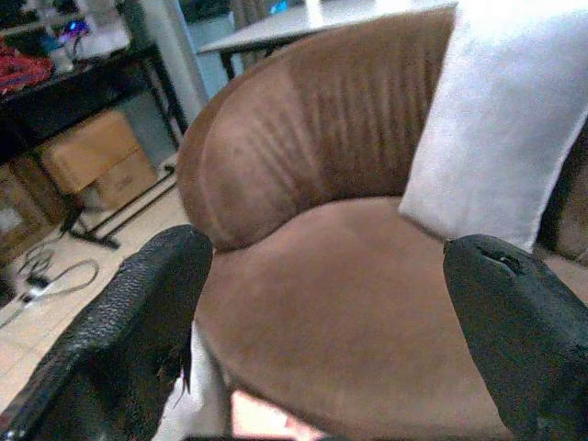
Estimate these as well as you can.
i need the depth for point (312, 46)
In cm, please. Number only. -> 87.2
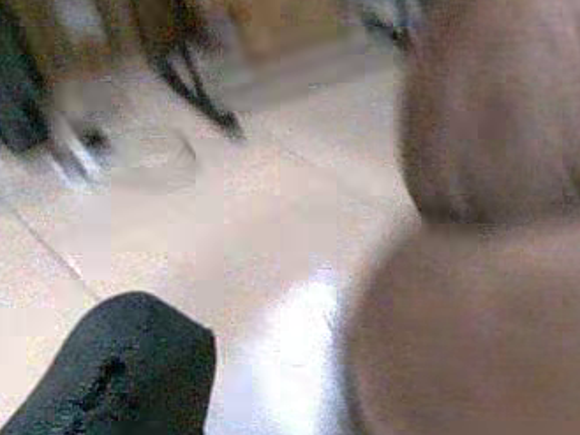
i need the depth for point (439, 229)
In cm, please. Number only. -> 78.5
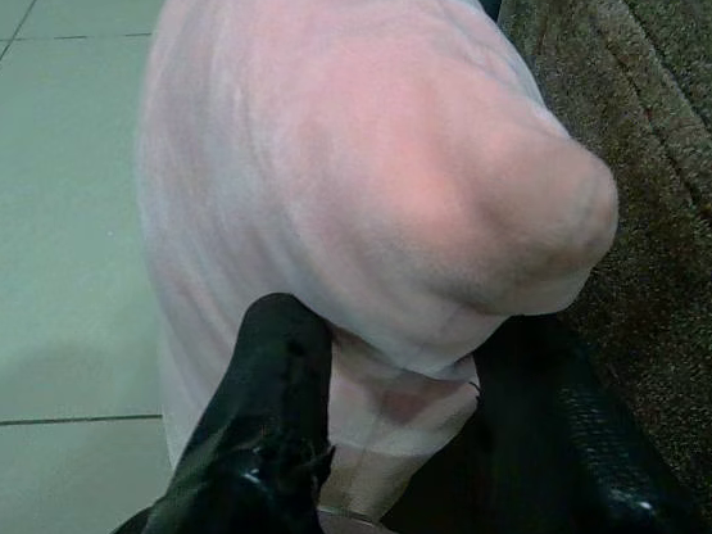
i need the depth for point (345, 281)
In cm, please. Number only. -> 7.1
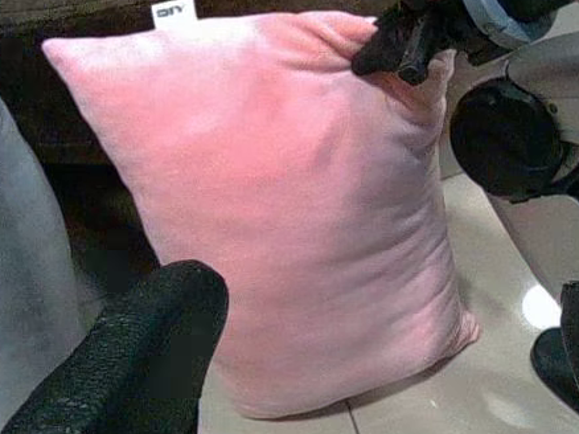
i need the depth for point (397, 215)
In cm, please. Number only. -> 41.4
